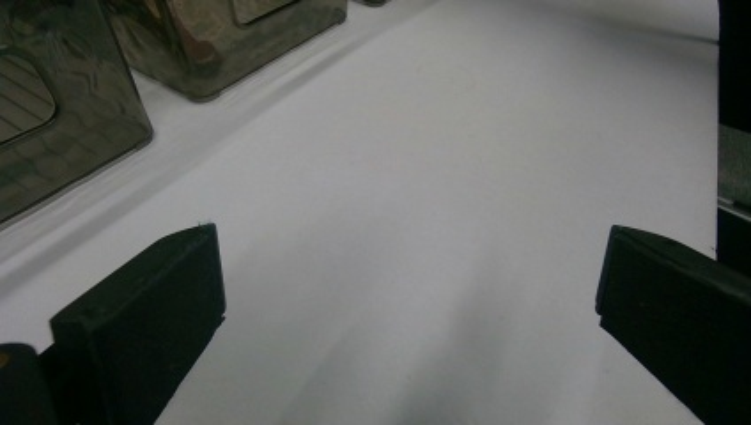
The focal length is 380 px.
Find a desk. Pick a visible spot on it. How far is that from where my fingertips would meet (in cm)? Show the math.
Where the fingertips would meet: at (410, 234), depth ~ 11.2 cm
Desk: at (461, 160), depth ~ 20.7 cm
Forward = object depth - fingertip depth = 20.7 - 11.2 = 9.5 cm
Right of the fingertips ~ 3.7 cm
Down from the fingertips ~ -3.4 cm
Distance = sqrt(forward**2 + right**2 + down**2) = sqrt(9.5**2 + 3.7**2 + (-3.4)**2) = 10.7 cm
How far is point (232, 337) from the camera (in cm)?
13.6
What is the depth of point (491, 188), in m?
0.196
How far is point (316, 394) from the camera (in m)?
0.126
